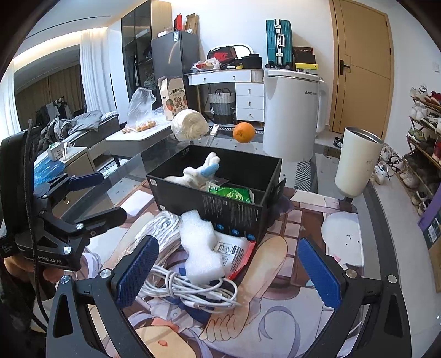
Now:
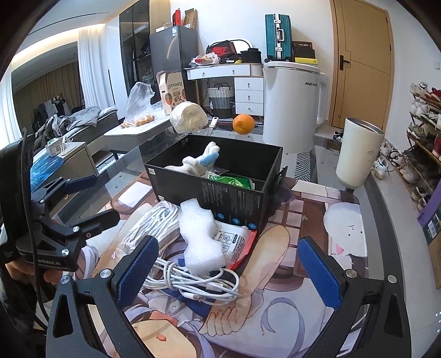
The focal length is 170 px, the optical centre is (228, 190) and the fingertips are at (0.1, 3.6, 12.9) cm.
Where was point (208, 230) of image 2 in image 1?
[209, 243]
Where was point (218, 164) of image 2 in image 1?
[219, 174]
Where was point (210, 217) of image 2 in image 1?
[210, 230]
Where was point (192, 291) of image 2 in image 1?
[192, 300]
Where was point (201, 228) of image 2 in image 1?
[201, 240]
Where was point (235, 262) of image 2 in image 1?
[234, 272]
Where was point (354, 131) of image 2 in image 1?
[353, 140]
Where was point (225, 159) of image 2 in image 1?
[225, 169]
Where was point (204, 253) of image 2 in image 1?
[204, 264]
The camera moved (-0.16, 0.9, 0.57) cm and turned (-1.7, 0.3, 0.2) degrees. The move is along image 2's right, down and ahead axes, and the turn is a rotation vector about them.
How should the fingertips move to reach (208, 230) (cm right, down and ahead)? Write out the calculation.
Same point in image 1: (209, 243)
Lens distortion: small
Corrected for the turn = (209, 243) rotated by (1.7, -0.3, -0.2) degrees = (208, 238)
Parallax in y = 238 − 230 = 8 px, too small to triangulate
Depth by eye ≈ 16.9 cm
Right of the camera = (x − centre x) × depth / focal length = (208 − 228) × 16.9 / 170 = -2.0 cm
Down from the camera = (y − centre y) × depth / focal length = (230 − 190) × 16.9 / 170 = 4.0 cm
Offset = (right, down, depth) − fingertips = (-2.0, 4.0, 16.9) − (0.1, 3.6, 12.9) = (-2.1, 0.4, 4.0) cm
Would the fingertips close on that exact spot? no
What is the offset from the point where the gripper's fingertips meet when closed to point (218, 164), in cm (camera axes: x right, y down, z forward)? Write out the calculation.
Same point in image 1: (219, 174)
Lens distortion: small
Corrected for the turn = (219, 174) rotated by (1.7, -0.3, -0.2) degrees = (218, 169)
Parallax in y = 169 − 164 = 5 px, too small to triangulate
Depth by eye ≈ 31.6 cm
Right of the camera = (x − centre x) × depth / focal length = (218 − 228) × 31.6 / 170 = -1.9 cm
Down from the camera = (y − centre y) × depth / focal length = (164 − 190) × 31.6 / 170 = -4.8 cm
Offset = (right, down, depth) − fingertips = (-1.9, -4.8, 31.6) − (0.1, 3.6, 12.9) = (-2.0, -8.4, 18.7) cm
Would the fingertips close on that exact spot? no
